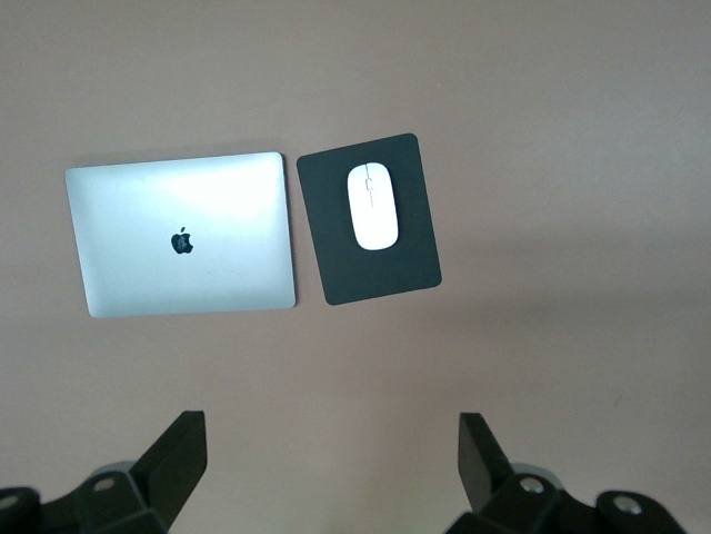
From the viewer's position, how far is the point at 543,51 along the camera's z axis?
54.2 cm

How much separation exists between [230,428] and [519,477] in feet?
2.003

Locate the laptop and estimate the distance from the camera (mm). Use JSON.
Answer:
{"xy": [178, 235], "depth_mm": 592}

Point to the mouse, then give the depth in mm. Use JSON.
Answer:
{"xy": [373, 205], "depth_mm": 560}

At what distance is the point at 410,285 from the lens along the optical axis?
59.7 centimetres

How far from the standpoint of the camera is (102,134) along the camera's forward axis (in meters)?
0.581

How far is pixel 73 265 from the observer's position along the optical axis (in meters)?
0.612

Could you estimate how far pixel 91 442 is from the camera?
25.86 inches

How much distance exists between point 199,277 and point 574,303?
52.2 cm

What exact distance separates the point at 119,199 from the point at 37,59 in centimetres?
20.9

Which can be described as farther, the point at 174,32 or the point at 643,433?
the point at 643,433

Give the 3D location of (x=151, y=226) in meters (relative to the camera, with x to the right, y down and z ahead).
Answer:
(-0.287, -0.063, 0.592)

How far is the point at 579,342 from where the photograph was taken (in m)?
0.600

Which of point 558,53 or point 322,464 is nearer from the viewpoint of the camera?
point 558,53

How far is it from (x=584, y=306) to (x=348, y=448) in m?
0.396

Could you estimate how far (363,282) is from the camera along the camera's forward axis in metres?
0.598

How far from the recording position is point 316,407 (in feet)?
2.073

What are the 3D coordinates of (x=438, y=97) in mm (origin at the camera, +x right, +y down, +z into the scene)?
(103, -226, 556)

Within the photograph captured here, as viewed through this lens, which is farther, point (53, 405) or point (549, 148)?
point (53, 405)
